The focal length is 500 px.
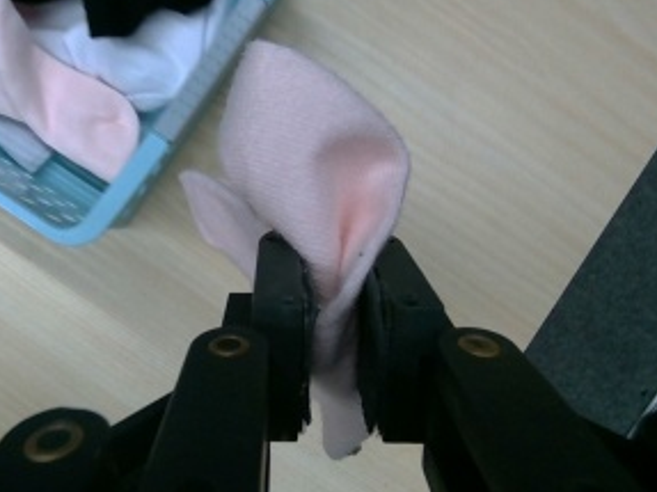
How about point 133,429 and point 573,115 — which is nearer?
point 133,429

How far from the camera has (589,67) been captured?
0.33m

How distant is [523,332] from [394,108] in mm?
162

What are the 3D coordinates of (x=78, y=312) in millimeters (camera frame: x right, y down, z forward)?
(-152, 41, 290)

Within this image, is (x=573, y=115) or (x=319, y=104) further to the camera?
(x=573, y=115)

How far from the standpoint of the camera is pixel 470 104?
1.047 ft

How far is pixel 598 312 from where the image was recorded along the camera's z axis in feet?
3.38

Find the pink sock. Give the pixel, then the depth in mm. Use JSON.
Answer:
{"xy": [314, 179], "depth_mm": 94}

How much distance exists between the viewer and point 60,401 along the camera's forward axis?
289 millimetres

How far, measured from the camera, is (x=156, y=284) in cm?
29.5

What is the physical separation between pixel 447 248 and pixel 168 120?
7.32 inches

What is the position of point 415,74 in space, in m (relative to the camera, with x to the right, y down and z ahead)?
(0.054, -0.107, 0.315)

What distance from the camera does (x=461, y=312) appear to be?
0.32 meters

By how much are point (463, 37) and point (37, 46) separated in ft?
0.83

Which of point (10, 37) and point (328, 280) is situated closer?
point (328, 280)

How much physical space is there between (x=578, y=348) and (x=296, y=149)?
108.0 centimetres

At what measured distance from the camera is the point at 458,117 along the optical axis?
0.32 m

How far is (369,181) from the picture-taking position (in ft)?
0.32
